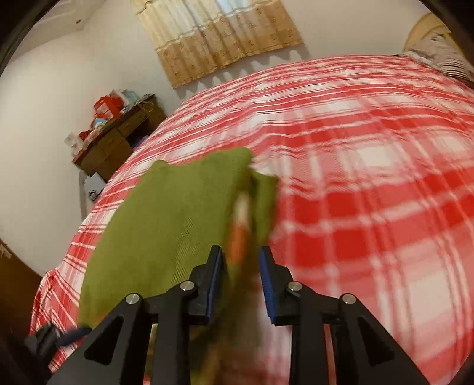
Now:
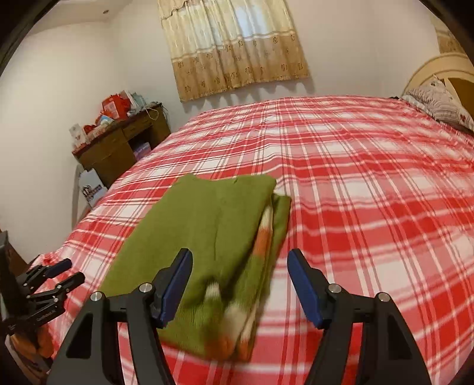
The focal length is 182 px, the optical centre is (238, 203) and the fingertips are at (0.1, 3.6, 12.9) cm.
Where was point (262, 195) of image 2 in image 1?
[233, 172]
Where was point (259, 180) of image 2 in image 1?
[231, 154]
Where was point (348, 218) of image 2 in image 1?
[366, 201]
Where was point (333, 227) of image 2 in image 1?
[343, 216]
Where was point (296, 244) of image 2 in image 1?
[286, 247]
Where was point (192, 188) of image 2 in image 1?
[160, 177]
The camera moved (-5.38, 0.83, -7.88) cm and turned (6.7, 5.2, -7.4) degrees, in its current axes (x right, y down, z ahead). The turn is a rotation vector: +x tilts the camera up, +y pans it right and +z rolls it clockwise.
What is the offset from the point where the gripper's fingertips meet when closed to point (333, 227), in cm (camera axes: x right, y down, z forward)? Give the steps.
Same point in image 1: (343, 216)
Lens distortion: large, but it mostly cancels out here
Without the rotation = (343, 216) rotated by (-6.7, -5.2, 7.4) degrees = (320, 249)
Shift in y = 249 - 227 = 22 px
Pixels from centre = 249 - 203 = 46 px
Depth = (focal length * move down - pixels from centre * move ahead) / shift = (182 * 0.83 - 46 * (-7.88)) / 22 = (151.06 - (-362.48)) / 22 = 513.54 / 22 = 23.3 cm
Right of the camera: about 13.5 cm
Down from the camera: about 3.4 cm
From the fingertips = (right, down, depth) - fingertips = (13.5, 3.4, 23.3) - (0.1, 3.6, 12.9) = (13.4, -0.2, 10.4) cm
Would closing now pinch that exact spot? no
